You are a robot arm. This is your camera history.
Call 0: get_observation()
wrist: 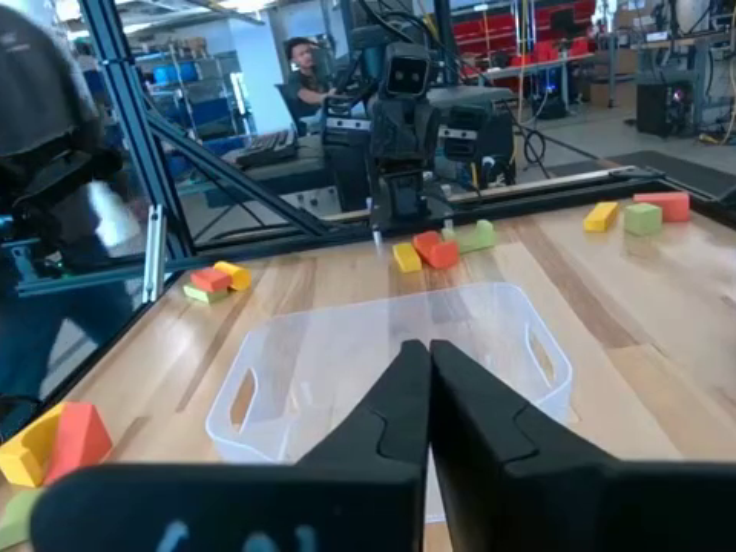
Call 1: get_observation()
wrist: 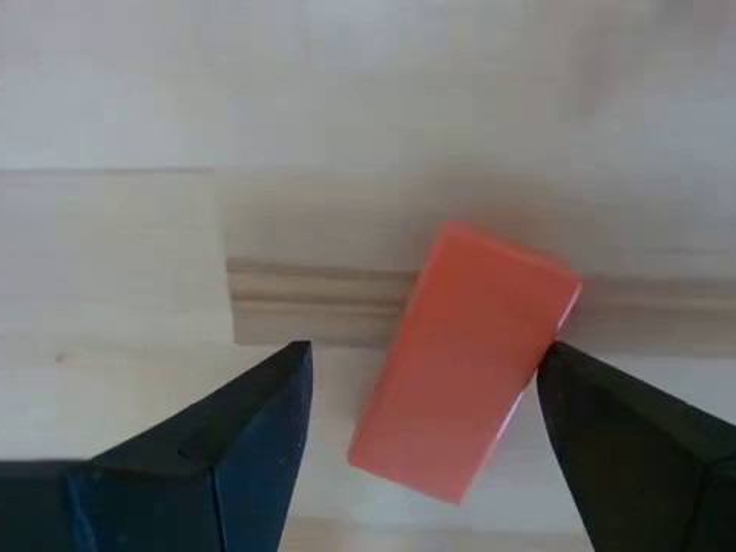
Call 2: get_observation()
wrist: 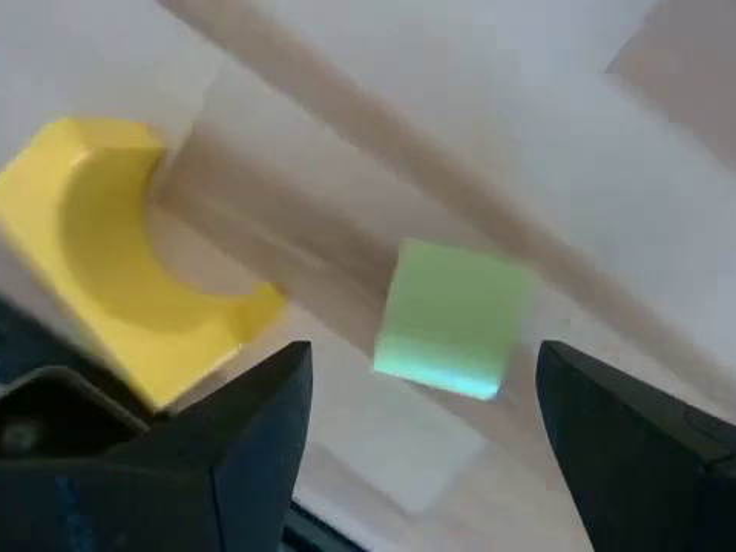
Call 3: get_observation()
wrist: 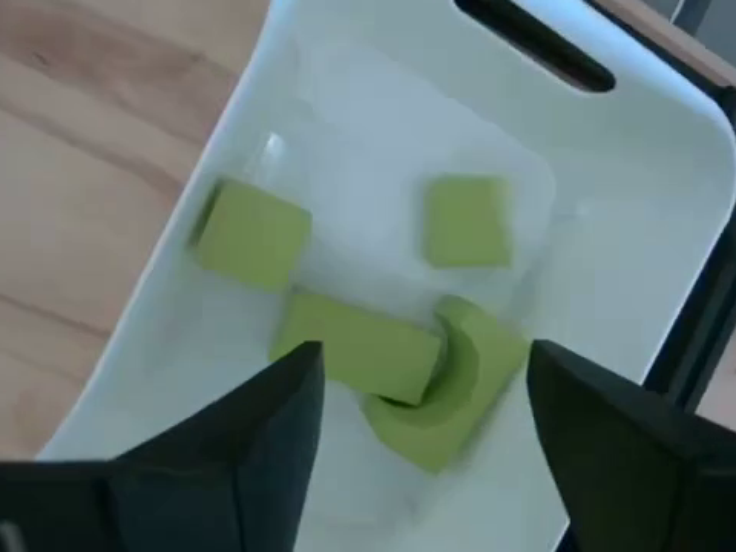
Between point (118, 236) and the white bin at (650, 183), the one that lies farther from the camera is point (118, 236).
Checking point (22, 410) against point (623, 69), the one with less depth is point (623, 69).
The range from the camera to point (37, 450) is 18.9 cm.
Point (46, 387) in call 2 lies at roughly 14.2 cm from the camera.
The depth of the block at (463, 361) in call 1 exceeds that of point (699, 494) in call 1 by 4.7 cm.
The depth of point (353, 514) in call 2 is 14.5 cm.
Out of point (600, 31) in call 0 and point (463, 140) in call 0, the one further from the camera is point (600, 31) in call 0.
